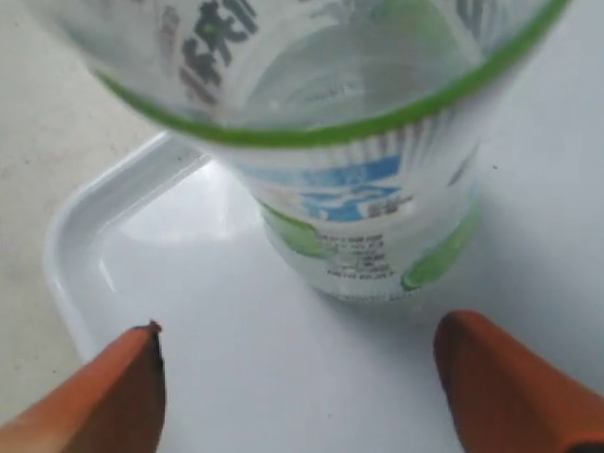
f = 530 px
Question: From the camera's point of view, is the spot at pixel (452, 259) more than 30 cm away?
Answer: no

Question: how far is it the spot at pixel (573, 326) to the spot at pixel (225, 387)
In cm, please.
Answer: 11.9 cm

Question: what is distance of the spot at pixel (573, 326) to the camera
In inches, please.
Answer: 7.0 in

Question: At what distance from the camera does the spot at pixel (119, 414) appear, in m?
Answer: 0.084 m

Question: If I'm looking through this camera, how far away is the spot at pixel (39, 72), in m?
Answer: 0.243 m

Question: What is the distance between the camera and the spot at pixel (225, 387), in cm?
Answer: 19.0 cm

